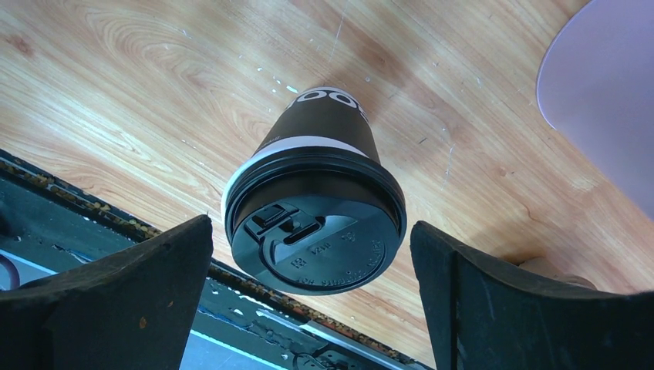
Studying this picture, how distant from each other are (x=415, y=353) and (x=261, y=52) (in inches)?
16.43

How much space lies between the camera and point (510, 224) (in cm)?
29.5

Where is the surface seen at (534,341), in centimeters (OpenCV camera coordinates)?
(3.9, 2.9, 6.0)

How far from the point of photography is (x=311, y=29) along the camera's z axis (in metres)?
0.21

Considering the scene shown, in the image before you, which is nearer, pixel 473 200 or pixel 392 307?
pixel 473 200

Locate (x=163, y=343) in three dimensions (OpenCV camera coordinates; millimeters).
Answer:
(-50, 50, 103)

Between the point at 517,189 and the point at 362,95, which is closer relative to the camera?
the point at 362,95

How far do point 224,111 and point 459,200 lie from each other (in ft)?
0.68

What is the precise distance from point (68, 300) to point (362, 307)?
1.175 ft

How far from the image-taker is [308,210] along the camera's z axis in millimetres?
135

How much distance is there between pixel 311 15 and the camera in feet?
0.69

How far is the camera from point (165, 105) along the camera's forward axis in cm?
25.6

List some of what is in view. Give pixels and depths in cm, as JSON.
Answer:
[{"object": "black lid", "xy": [317, 235], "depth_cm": 14.6}, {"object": "cup", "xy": [320, 134], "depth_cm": 15.2}]

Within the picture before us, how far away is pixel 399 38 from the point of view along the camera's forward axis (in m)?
0.21

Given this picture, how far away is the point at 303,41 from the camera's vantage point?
0.22 meters

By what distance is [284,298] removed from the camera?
15.94 inches

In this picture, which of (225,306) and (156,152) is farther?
(225,306)

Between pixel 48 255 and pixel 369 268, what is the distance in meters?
0.40
